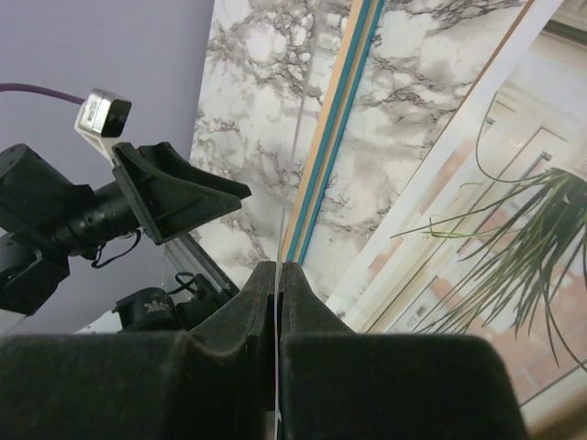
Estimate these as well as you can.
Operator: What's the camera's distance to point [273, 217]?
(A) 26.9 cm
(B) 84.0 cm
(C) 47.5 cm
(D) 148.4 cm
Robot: C
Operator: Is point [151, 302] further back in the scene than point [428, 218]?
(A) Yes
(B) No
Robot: A
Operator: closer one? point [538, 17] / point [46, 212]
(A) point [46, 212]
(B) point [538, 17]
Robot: B
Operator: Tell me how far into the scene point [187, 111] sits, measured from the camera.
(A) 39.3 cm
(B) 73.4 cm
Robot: B
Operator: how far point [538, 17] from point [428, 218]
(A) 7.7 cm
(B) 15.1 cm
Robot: B
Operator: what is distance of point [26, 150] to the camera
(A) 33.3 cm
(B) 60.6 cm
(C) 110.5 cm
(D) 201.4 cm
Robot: A
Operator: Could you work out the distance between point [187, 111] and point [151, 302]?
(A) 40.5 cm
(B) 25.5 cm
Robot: A
